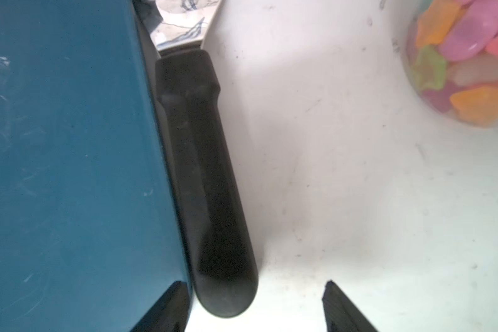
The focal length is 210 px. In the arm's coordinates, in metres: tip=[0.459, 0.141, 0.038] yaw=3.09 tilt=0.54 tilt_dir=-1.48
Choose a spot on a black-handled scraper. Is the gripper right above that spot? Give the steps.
Black-handled scraper: at (208, 187)
Going straight down, the gripper lands at: (255, 283)
Error right in the image ≈ -0.023 m
Error up in the image ≈ 0.043 m
Image right, in the arm's axes = (cos(yaw), sin(yaw)) = (cos(3.09), sin(3.09)) = (-0.999, 0.052)
Image up, in the arm's axes = (-sin(yaw), cos(yaw)) = (-0.052, -0.999)
Move = error right × image right + error up × image up = -0.023 × (-0.999, 0.052) + 0.043 × (-0.052, -0.999) = (0.021, -0.044) m
Target = tip + move = (0.459, 0.141) + (0.021, -0.044) = (0.480, 0.097) m
Length of the move = √(0.021² + (-0.044)²) = 0.049 m
Lined up (within 0.02 m)? 0.049 ≥ 0.02, so no
